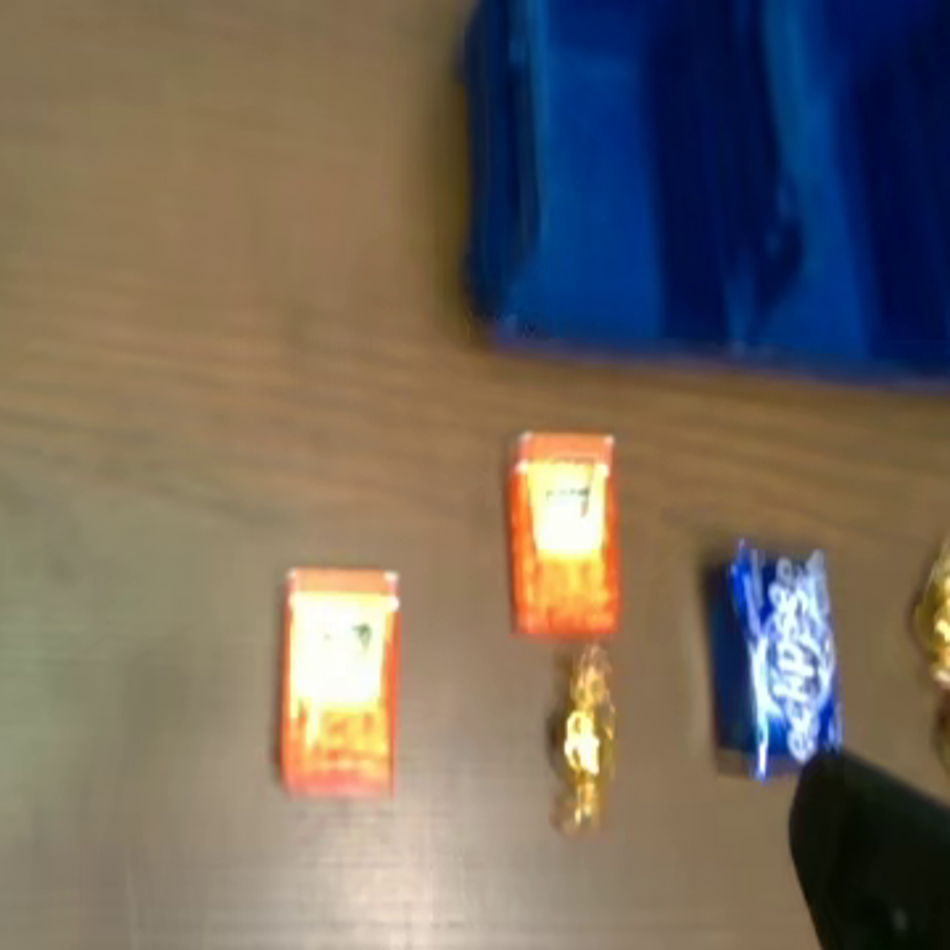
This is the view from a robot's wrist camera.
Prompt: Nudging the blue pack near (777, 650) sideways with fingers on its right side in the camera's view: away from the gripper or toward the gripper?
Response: toward the gripper

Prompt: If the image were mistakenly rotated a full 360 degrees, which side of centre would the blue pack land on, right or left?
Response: right

